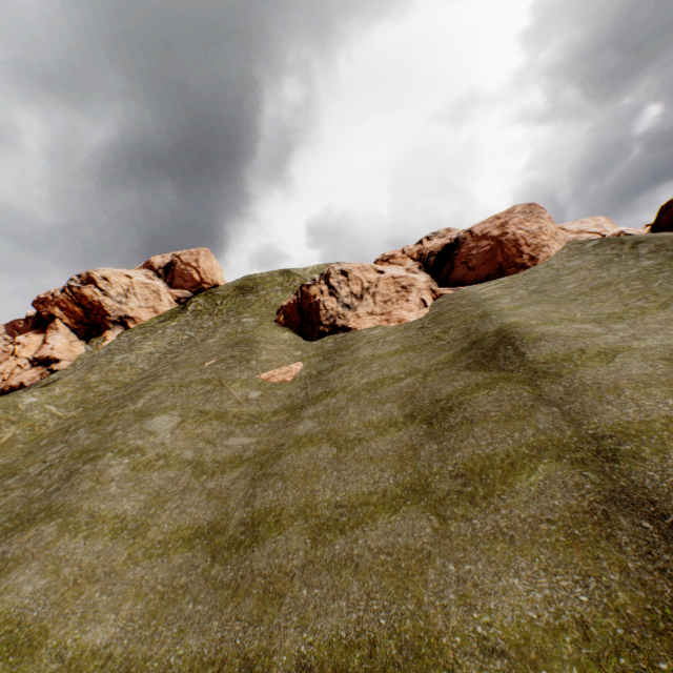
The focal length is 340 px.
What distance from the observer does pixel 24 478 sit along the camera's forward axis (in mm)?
15922

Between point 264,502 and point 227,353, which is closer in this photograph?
point 264,502

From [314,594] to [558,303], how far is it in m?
14.2

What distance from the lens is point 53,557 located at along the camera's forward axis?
999 centimetres

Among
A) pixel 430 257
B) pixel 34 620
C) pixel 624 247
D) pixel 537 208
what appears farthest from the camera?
pixel 430 257

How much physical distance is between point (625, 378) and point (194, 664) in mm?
11109

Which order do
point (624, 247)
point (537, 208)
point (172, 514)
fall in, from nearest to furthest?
point (172, 514) → point (624, 247) → point (537, 208)

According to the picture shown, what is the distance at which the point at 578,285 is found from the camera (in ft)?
51.2

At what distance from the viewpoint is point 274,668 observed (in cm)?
568

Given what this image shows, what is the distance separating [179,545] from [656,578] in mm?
10617

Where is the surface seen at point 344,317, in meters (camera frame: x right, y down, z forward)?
(0.63, -1.54, 26.72)

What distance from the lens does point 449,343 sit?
49.5 feet

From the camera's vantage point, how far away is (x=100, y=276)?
49.8 metres

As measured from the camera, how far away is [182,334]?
39.1m

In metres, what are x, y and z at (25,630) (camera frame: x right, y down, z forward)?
(-7.44, 7.04, 8.05)

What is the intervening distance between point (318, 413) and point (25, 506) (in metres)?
12.1

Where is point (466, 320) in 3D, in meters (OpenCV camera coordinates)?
(6.24, -0.78, 16.17)

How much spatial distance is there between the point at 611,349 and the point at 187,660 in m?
12.5

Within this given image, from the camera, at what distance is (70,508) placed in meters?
12.1

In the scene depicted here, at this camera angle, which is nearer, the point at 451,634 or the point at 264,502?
the point at 451,634

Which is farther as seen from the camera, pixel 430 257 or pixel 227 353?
pixel 430 257

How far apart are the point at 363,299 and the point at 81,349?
39.7 metres

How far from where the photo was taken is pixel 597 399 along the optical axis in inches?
307
